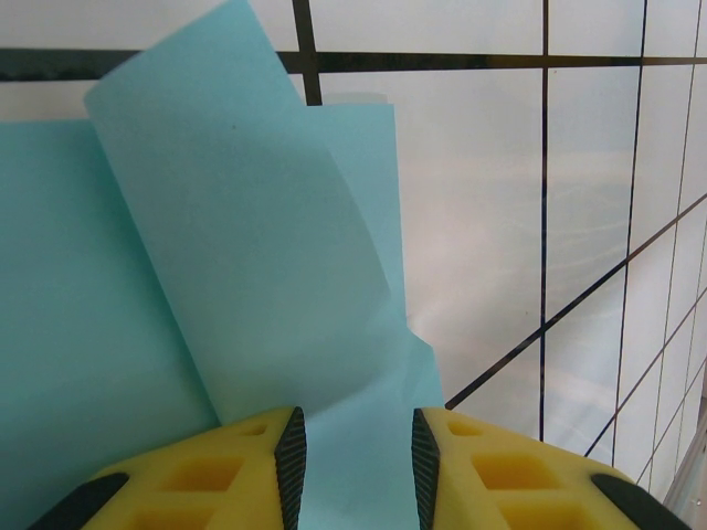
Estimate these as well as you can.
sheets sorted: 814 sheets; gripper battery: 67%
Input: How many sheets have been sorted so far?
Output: 814 sheets
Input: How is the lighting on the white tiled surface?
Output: The white surface is brightly lit, with soft glossy reflections on it.
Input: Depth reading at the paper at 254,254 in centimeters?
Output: 8.0
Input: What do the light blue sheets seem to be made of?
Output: They seem to be made of paper.
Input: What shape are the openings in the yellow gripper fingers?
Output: Roughly four-sided, with rounded corners
